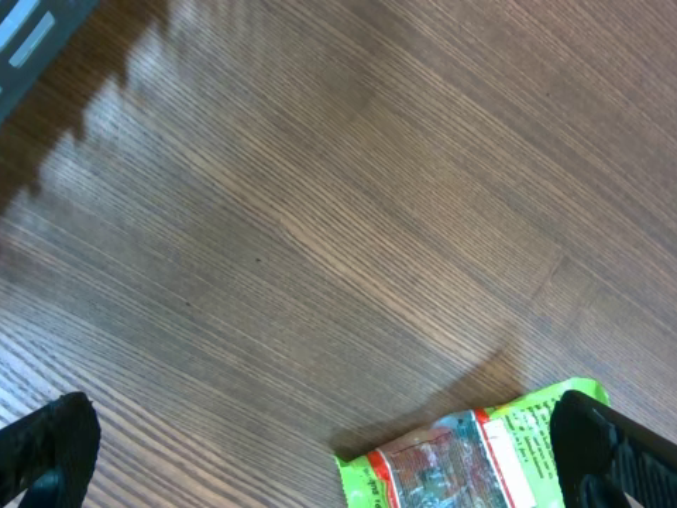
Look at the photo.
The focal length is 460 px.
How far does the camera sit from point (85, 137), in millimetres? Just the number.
237
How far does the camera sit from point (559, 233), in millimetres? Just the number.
302
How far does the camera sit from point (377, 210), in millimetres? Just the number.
274
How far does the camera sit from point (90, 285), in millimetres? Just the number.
241
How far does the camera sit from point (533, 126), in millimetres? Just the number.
294
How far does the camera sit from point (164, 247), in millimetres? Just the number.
249
